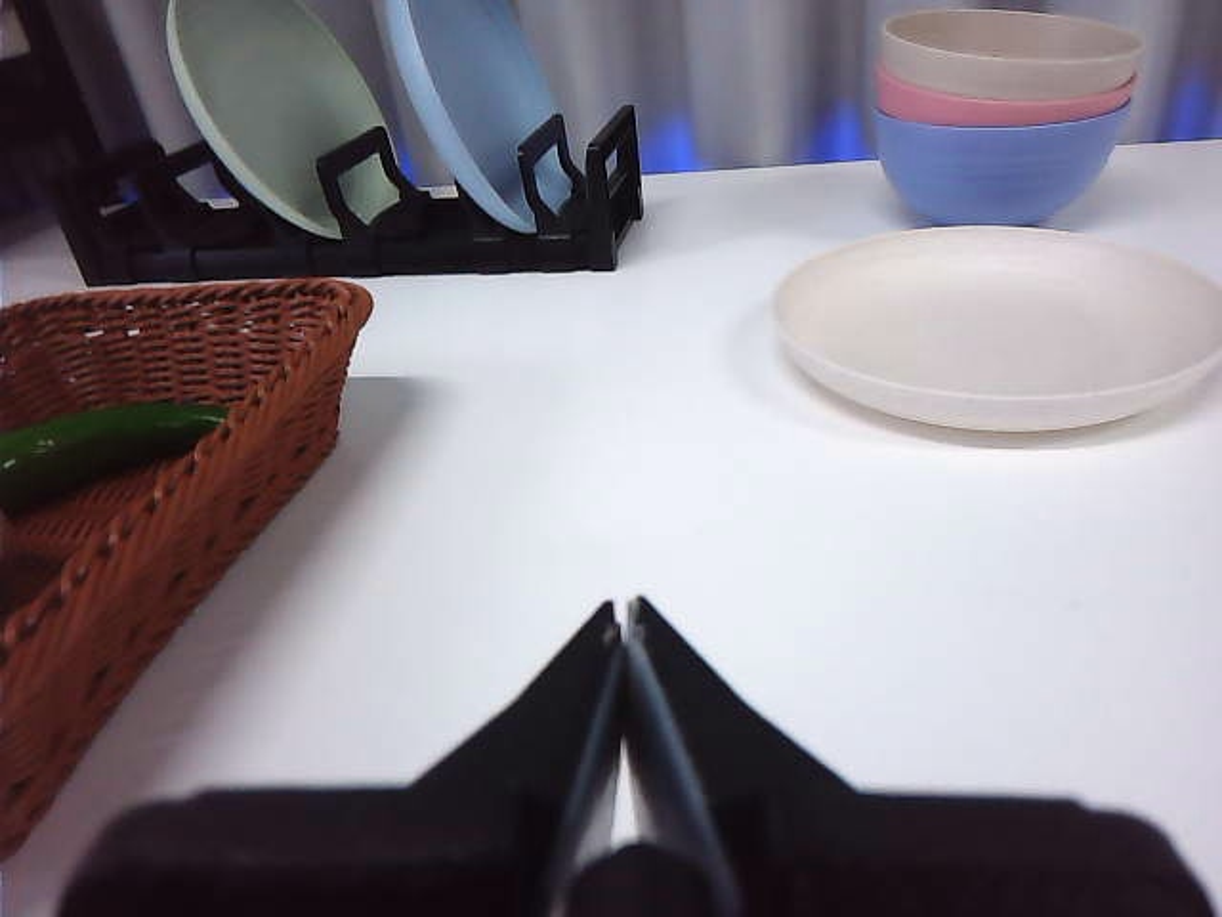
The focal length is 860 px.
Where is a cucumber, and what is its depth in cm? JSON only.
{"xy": [96, 449], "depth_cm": 35.8}
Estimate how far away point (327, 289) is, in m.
0.400
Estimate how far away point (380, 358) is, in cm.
49.4
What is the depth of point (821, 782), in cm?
7.9
